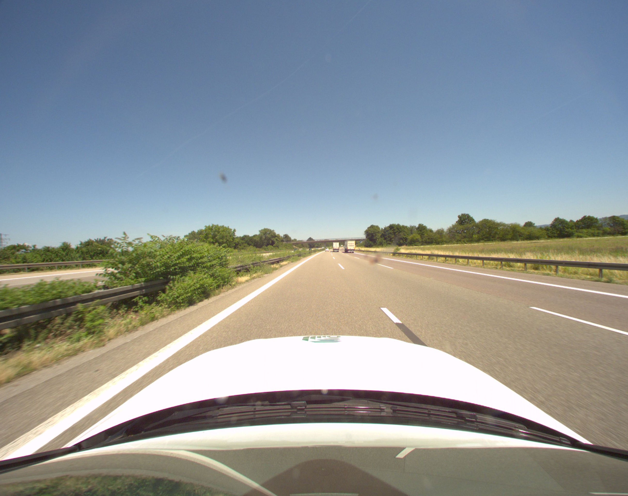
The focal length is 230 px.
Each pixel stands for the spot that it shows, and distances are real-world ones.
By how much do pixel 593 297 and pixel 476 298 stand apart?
3.54m

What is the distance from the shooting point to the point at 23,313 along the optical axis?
12.4ft

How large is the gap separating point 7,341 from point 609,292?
1532cm

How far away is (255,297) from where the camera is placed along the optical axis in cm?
773

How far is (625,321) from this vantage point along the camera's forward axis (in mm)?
4787

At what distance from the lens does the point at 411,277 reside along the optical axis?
40.8 feet

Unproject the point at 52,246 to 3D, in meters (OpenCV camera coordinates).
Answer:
(-25.82, 0.00, 22.82)

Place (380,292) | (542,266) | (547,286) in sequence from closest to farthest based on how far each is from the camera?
(380,292) → (547,286) → (542,266)

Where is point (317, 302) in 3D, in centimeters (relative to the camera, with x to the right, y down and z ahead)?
(-2, 157, 672)

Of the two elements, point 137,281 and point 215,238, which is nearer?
point 137,281

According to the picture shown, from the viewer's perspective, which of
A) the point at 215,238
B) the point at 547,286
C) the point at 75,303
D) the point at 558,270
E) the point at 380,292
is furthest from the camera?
the point at 215,238

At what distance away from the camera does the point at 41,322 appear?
4298 mm

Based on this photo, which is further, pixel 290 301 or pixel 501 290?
pixel 501 290

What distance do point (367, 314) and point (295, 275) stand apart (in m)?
8.54

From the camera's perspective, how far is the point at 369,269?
1690 cm

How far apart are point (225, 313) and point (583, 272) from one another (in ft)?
62.4

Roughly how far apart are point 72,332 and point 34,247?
2839 cm

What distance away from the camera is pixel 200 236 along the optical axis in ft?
187

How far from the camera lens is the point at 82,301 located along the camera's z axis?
4688 mm

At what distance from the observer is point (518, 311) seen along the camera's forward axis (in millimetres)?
5574

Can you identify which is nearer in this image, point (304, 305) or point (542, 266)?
point (304, 305)

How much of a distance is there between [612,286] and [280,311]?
41.4 ft

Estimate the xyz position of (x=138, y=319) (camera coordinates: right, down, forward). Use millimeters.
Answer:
(-4053, 1615, 5300)
